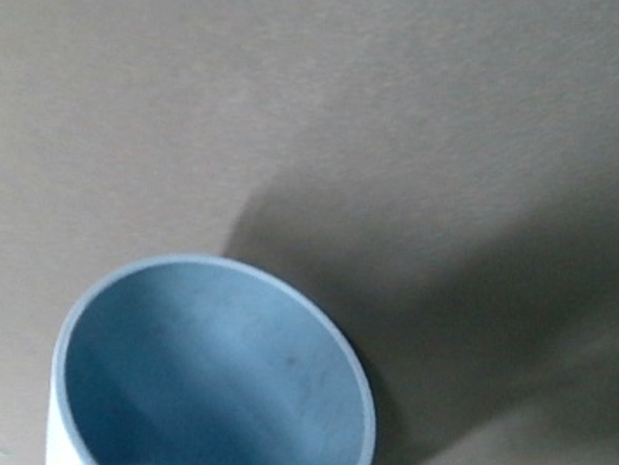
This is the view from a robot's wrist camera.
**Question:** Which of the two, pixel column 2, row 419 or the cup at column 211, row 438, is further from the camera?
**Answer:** pixel column 2, row 419

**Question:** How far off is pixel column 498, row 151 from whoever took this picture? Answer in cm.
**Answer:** 14.2 cm

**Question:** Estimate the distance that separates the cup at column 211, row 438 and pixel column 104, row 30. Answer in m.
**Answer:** 0.118 m

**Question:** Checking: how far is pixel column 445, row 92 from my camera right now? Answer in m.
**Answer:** 0.142 m

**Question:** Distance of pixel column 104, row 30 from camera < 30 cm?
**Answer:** yes

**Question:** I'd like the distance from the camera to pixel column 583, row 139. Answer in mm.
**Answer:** 133 mm

